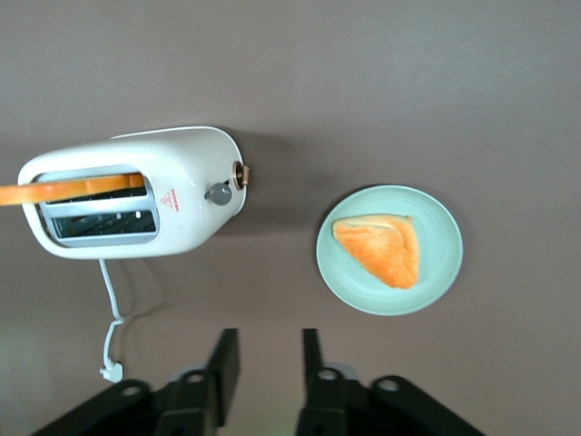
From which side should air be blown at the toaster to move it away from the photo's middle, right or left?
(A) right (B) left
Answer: A
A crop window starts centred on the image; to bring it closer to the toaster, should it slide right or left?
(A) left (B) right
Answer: A
